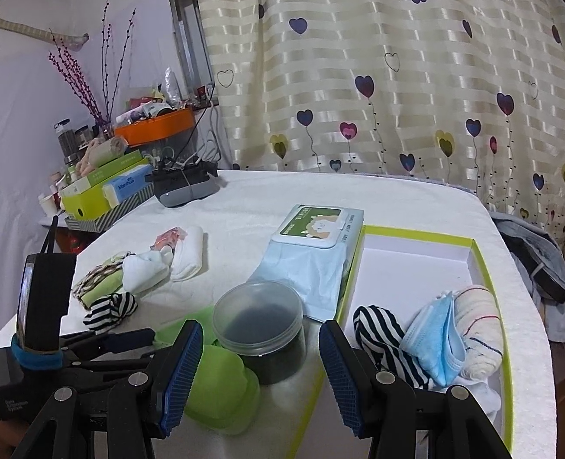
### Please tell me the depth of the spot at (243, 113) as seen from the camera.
26.6 inches

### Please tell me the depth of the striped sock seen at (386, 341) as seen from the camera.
7.2 inches

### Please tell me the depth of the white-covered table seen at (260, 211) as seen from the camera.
18.2 inches

